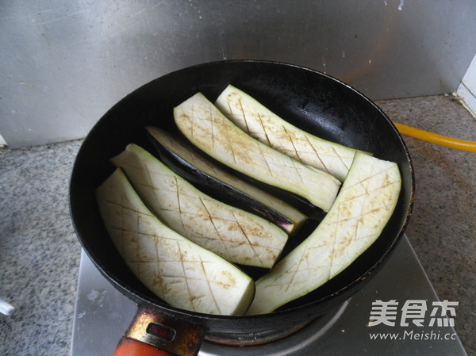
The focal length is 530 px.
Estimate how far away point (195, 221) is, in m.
0.40
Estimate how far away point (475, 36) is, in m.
0.52
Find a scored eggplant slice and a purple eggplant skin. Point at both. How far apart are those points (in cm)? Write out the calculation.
Scored eggplant slice: at (201, 213), depth: about 40.3 cm
Purple eggplant skin: at (219, 186), depth: about 41.9 cm
Gap in the image plane: about 2.4 cm
Depth gap = 41.9 - 40.3 = 1.6 cm
Straight-line distance = sqrt(gap in the image plane^2 + depth gap^2) = sqrt(2.4^2 + 1.6^2) = 2.9 cm
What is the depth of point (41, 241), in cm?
46.7
